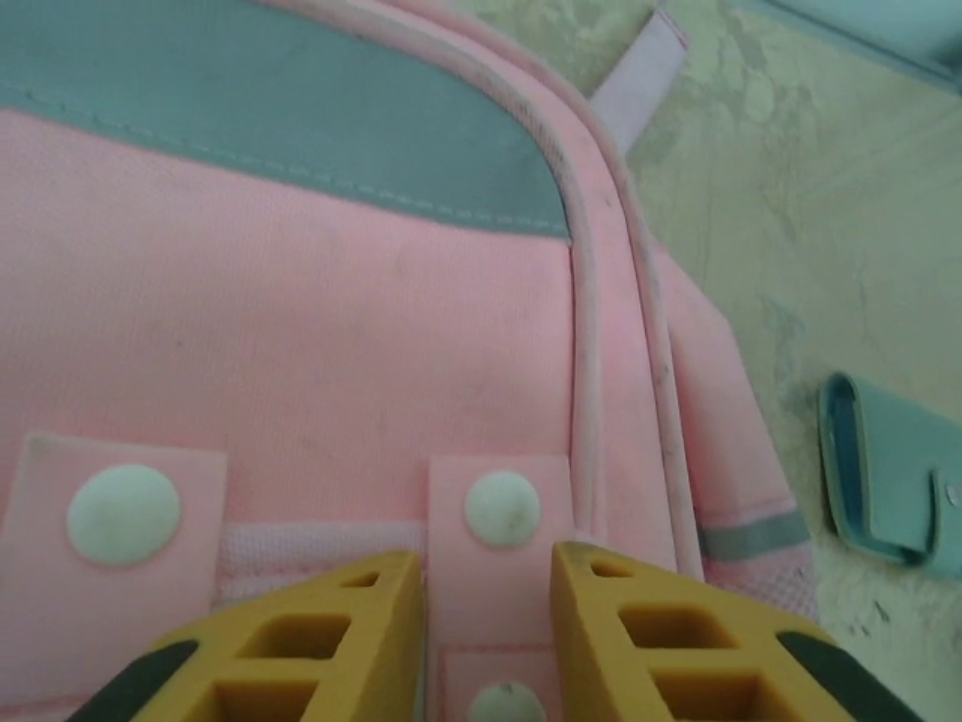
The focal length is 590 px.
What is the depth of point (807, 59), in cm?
36.7
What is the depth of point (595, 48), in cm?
26.4
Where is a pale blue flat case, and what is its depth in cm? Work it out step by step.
Position in the image: (887, 482)
Edge pixels: (889, 393), (889, 561)
Size in pixels = 561 - 393 = 168 px
Actual size ≈ 7.5 cm
Depth = focal length · actual size / size in pixels = 590 · 7.5 / 168 = 26.3 cm
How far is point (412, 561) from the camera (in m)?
0.086
